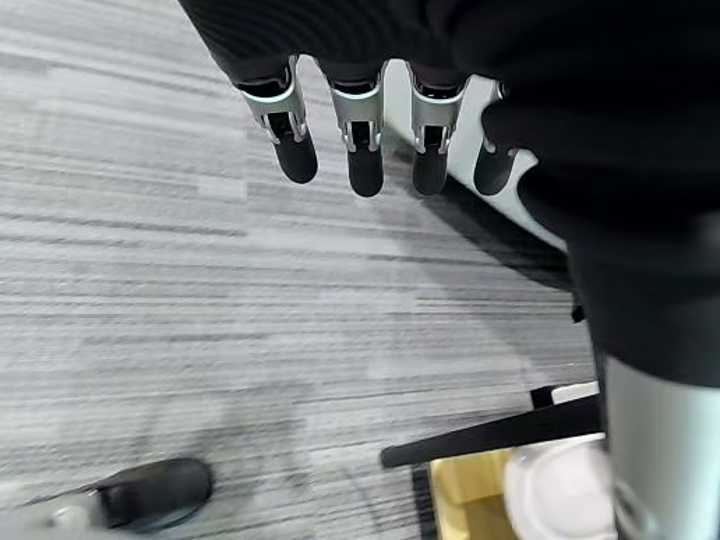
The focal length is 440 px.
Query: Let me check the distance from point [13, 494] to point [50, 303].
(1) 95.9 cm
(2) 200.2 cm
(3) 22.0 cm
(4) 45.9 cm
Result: 3
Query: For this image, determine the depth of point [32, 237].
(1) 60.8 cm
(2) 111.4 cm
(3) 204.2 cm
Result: 1
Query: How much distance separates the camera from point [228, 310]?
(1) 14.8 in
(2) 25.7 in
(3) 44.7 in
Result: 2
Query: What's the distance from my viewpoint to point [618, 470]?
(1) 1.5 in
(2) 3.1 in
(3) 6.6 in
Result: 2
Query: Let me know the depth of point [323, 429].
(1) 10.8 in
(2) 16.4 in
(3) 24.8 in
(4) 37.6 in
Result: 3
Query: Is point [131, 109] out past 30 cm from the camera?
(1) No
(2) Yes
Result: 2
